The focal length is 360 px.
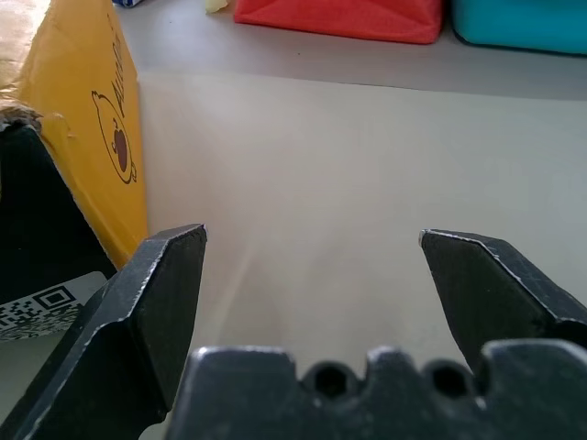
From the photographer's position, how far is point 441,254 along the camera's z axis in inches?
3.67

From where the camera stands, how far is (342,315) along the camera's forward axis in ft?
0.407

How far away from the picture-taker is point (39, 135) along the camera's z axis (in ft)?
0.237

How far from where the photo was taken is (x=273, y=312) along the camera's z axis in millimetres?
128

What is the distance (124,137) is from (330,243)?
0.088 m

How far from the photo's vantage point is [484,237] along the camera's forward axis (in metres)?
0.082

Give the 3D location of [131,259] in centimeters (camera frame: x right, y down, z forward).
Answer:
(-3.1, 0.8, 7.1)

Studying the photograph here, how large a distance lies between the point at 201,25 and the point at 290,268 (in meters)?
0.253

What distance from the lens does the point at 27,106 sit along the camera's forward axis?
72mm

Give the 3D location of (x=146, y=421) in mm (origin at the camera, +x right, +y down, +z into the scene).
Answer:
(-26, 37, 66)

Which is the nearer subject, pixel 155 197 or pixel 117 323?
pixel 117 323

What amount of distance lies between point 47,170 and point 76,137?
0.040 feet

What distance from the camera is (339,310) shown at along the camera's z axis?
0.413 ft

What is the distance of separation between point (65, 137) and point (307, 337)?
0.090 metres

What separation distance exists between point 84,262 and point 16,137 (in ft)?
0.117

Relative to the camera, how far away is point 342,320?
123 millimetres

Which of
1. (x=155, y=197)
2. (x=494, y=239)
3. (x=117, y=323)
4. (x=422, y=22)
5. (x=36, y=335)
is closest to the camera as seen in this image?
(x=117, y=323)

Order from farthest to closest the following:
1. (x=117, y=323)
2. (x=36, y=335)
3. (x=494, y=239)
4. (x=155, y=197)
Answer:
1. (x=155, y=197)
2. (x=36, y=335)
3. (x=494, y=239)
4. (x=117, y=323)

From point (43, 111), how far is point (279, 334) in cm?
9.1

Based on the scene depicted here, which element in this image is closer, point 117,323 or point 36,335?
point 117,323

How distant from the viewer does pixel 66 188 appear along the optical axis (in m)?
0.080

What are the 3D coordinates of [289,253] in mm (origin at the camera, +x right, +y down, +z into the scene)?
(0, 13, 145)
